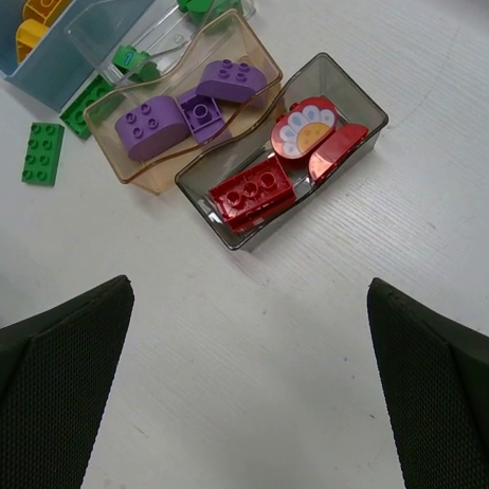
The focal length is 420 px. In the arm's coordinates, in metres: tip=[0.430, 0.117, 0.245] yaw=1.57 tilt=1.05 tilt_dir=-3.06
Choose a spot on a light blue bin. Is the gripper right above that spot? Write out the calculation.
Light blue bin: at (55, 70)
Where the gripper would land: (294, 299)
Offset right in the picture ≈ -0.226 m
Offset up in the picture ≈ 0.214 m
Picture right, in the arm's axes = (cos(yaw), sin(yaw)) = (cos(1.57), sin(1.57)) = (0.001, 1.000)
Picture up, in the arm's axes = (-sin(yaw), cos(yaw)) = (-1.000, 0.001)
Move = offset right × picture right + offset up × picture up = -0.226 × (0.001, 1.000) + 0.214 × (-1.000, 0.001) = (-0.214, -0.226) m
Target = tip + move = (0.430, 0.117) + (-0.214, -0.226) = (0.216, -0.109) m
Distance to move = √((-0.214)² + (-0.226)²) = 0.311 m
Lined up (within 0.02 m)? 0.311 ≥ 0.02, so no
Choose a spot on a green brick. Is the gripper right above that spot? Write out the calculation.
Green brick: at (40, 165)
Where the gripper would land: (294, 299)
Offset right in the picture ≈ -0.257 m
Offset up in the picture ≈ 0.131 m
Picture right, in the arm's axes = (cos(yaw), sin(yaw)) = (cos(1.57), sin(1.57)) = (0.001, 1.000)
Picture up, in the arm's axes = (-sin(yaw), cos(yaw)) = (-1.000, 0.001)
Move = offset right × picture right + offset up × picture up = -0.257 × (0.001, 1.000) + 0.131 × (-1.000, 0.001) = (-0.131, -0.257) m
Target = tip + move = (0.430, 0.117) + (-0.131, -0.257) = (0.299, -0.140) m
Distance to move = √((-0.131)² + (-0.257)²) = 0.288 m
Lined up (within 0.02 m)? 0.288 ≥ 0.02, so no
